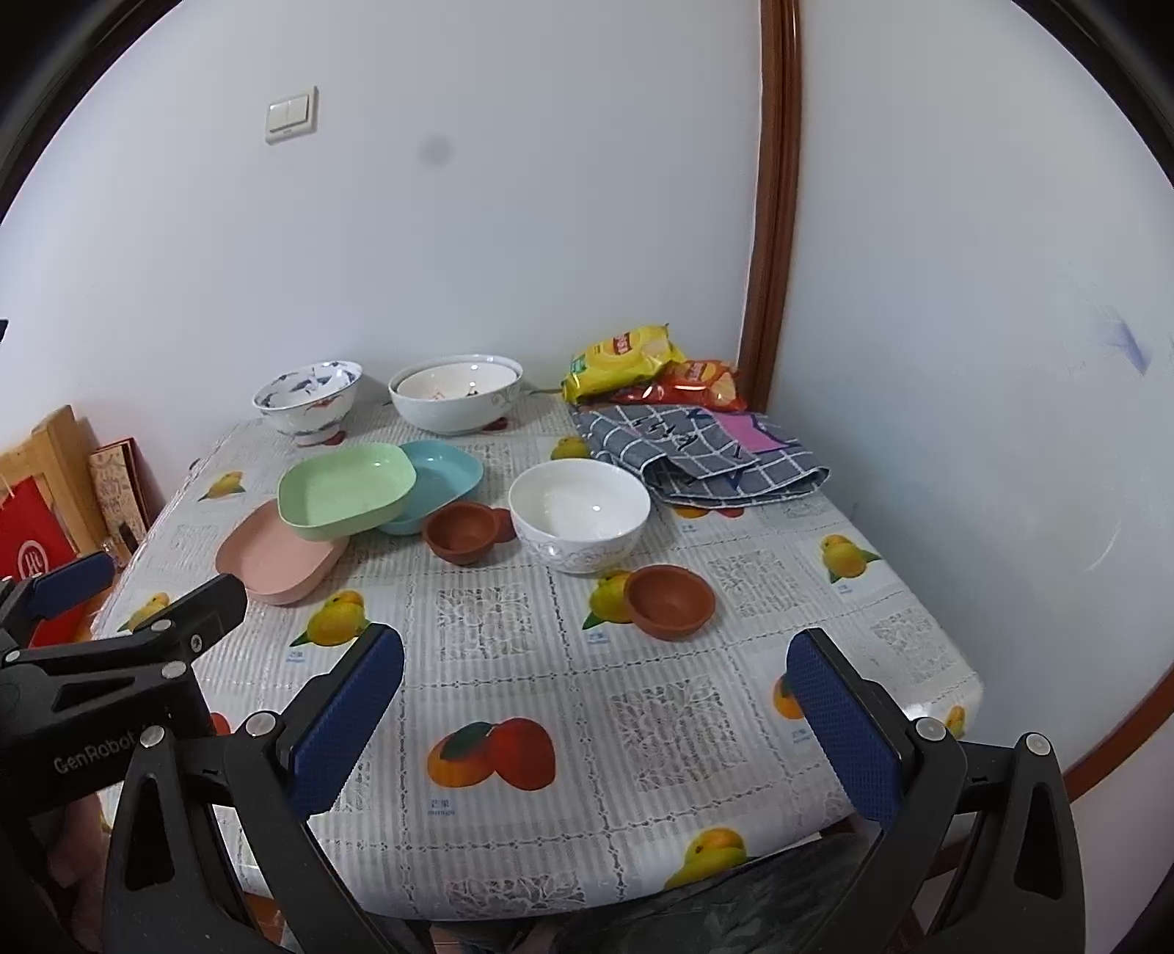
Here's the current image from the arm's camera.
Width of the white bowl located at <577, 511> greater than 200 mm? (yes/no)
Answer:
No
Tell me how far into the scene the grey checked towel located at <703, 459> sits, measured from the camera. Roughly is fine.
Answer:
519 mm
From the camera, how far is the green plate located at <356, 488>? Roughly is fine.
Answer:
421 mm
